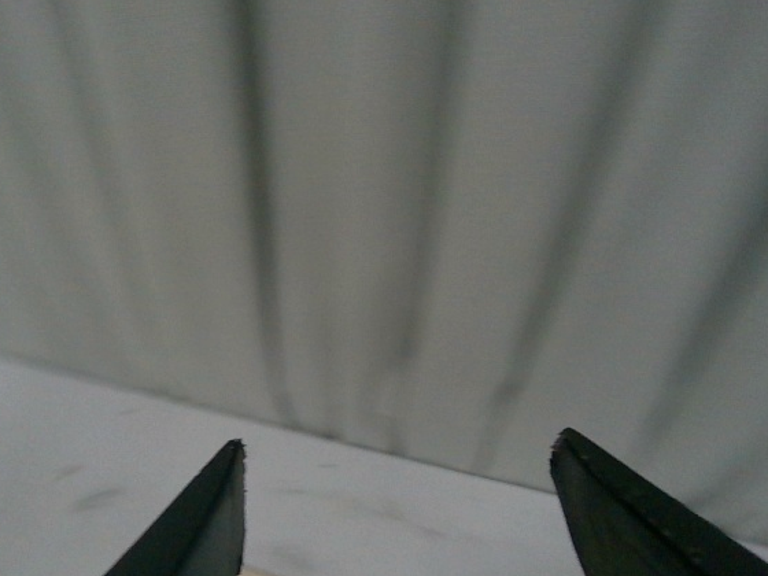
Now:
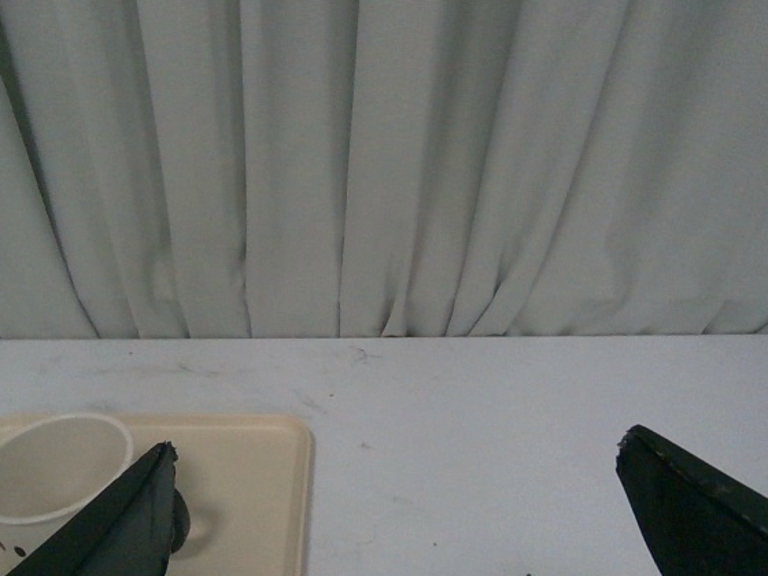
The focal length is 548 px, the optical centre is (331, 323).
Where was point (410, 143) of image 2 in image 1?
out of view
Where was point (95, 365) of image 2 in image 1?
[285, 474]
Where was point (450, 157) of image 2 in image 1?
out of view
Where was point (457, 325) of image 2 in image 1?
out of view
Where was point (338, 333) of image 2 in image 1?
hidden
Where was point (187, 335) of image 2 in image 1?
[400, 455]
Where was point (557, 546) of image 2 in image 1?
out of view
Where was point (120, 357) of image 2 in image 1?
[315, 468]
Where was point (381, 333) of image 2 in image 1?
hidden
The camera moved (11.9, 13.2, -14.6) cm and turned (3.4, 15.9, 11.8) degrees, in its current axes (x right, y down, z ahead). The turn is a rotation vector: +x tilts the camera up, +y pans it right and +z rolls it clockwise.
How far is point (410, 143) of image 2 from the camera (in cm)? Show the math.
Match in image 1: out of view, so can't triangulate
Depth by eye ~ 47.2 cm
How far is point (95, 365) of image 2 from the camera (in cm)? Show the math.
Match in image 1: (285, 474)
Lens distortion: small
With the camera's turn undone = (285, 474) rotated by (-3.4, -15.9, -11.8) degrees = (162, 543)
Shift in y = 543 - 365 = 178 px
Pixels from centre = 543 - 323 = 220 px
Depth = (focal length * move down - pixels from centre * move ahead) / shift = (548 * 13.2 - 220 * (-14.6)) / 178 = (7233.6 - (-3212)) / 178 = 10445.6 / 178 = 58.7 cm
